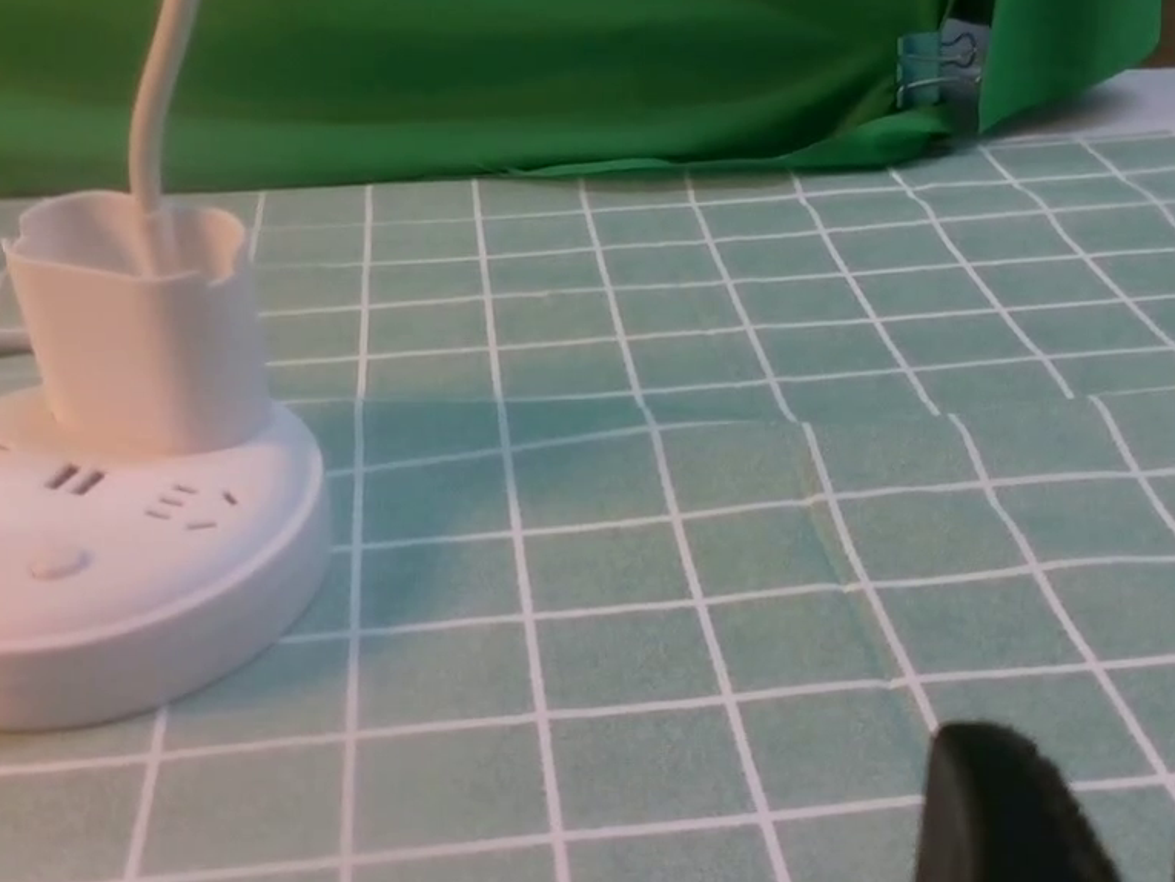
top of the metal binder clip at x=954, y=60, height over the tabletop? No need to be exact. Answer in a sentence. Its top is 5 cm up.
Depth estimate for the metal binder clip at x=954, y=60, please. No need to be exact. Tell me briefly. Depth: 64 cm.
